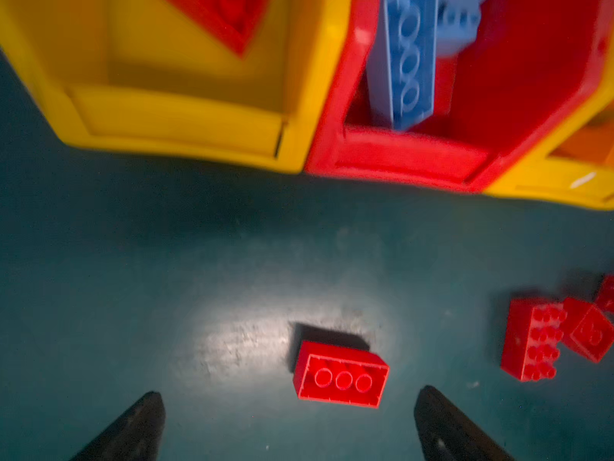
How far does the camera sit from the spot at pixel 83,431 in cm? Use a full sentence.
The spot at pixel 83,431 appears at a camera distance of 15.8 centimeters.
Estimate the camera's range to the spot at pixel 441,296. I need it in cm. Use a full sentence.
Measured from the camera, the spot at pixel 441,296 is 22.3 centimeters away.
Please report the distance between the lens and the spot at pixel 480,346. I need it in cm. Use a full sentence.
From the lens, the spot at pixel 480,346 is about 24.1 centimeters away.
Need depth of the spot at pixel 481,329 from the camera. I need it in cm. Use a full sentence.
The camera is separated from the spot at pixel 481,329 by 23.8 centimeters.
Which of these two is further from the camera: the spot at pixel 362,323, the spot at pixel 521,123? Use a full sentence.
Of the pair the spot at pixel 362,323 and the spot at pixel 521,123, the one farther out is the spot at pixel 362,323.
